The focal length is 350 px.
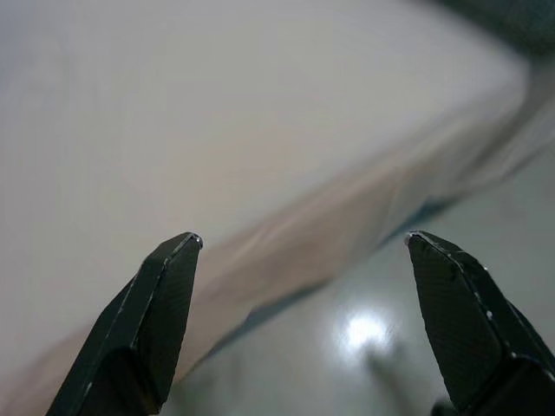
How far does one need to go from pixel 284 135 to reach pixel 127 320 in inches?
13.19

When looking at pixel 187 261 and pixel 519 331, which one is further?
pixel 187 261

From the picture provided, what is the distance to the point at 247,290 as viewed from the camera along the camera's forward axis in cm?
42.5

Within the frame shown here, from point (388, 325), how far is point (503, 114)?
1.452 feet

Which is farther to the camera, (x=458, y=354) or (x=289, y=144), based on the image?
(x=289, y=144)

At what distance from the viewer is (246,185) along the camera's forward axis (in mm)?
365

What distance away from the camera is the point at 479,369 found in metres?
0.071

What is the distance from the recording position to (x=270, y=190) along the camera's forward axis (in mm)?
362

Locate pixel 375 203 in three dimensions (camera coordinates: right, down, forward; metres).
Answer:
(0.114, -0.004, 0.418)

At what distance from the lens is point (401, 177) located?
0.402 meters

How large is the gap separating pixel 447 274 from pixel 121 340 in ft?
0.242

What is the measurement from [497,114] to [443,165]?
82 mm

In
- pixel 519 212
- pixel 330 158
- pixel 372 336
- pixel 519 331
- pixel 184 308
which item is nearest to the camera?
pixel 519 331

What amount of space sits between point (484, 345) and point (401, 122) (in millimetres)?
350

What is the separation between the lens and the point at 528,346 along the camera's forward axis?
64 mm

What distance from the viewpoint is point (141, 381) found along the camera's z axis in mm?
71

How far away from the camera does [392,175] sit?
1.286 feet

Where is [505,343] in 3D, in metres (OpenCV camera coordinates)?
(0.042, 0.025, 0.065)

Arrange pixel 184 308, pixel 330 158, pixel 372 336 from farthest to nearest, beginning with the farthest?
pixel 372 336, pixel 330 158, pixel 184 308

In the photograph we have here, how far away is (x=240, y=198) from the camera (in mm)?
359

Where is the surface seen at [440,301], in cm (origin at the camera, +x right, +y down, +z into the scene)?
(4.1, 2.4, 8.9)

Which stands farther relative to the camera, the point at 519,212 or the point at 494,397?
the point at 519,212
